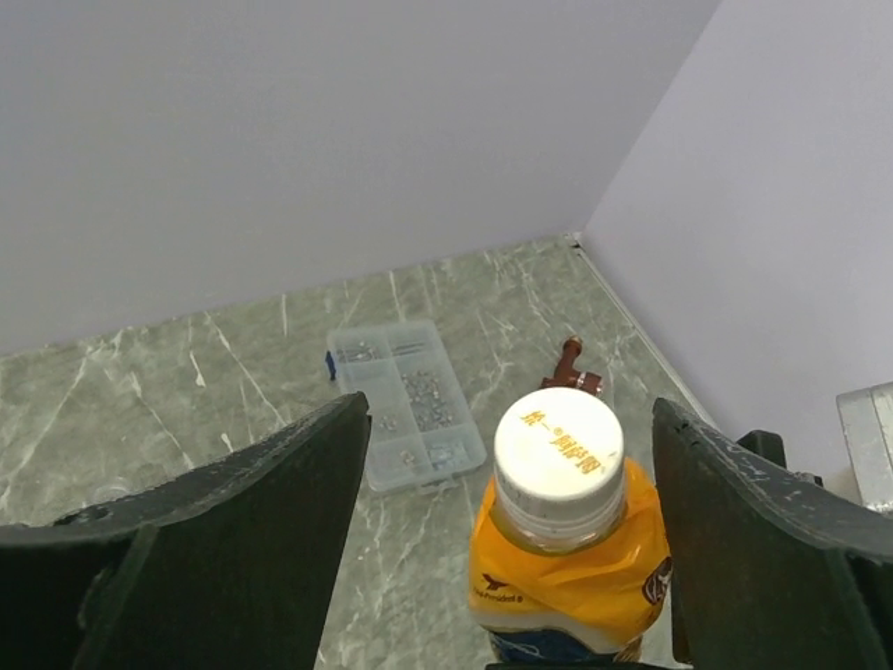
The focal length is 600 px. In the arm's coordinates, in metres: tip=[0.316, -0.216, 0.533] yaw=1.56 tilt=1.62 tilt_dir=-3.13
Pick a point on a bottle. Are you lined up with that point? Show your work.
Bottle: pixel (571, 559)
Going straight down, the gripper lands at: (509, 409)
Gap right in the image ≈ 0.023 m
Gap up in the image ≈ -0.028 m
Image right, in the arm's axes = (cos(yaw), sin(yaw)) = (cos(1.56), sin(1.56)) = (0.011, 1.000)
Image up, in the arm's axes = (-sin(yaw), cos(yaw)) = (-1.000, 0.011)
Move = gap right * image right + gap up * image up = 0.023 * (0.011, 1.000) + (-0.028) * (-1.000, 0.011) = (0.028, 0.023) m
New position = tip + move = (0.316, -0.216) + (0.028, 0.023) = (0.344, -0.193) m
Distance to move = sqrt(0.028^2 + 0.023^2) = 0.036 m
Lined up (within 0.02 m)? 0.036 >= 0.02, so no
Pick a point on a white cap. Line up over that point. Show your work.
White cap: pixel (558, 433)
Going straight down, the gripper lands at: (509, 409)
Gap right in the image ≈ 0.009 m
Gap up in the image ≈ -0.011 m
Image right, in the arm's axes = (cos(yaw), sin(yaw)) = (cos(1.56), sin(1.56)) = (0.011, 1.000)
Image up, in the arm's axes = (-sin(yaw), cos(yaw)) = (-1.000, 0.011)
Move = gap right * image right + gap up * image up = 0.009 * (0.011, 1.000) + (-0.011) * (-1.000, 0.011) = (0.011, 0.009) m
New position = tip + move = (0.316, -0.216) + (0.011, 0.009) = (0.327, -0.207) m
Distance to move = sqrt(0.011^2 + 0.009^2) = 0.014 m
Lined up before moving (within 0.02 m)? 0.014 < 0.02, so yes
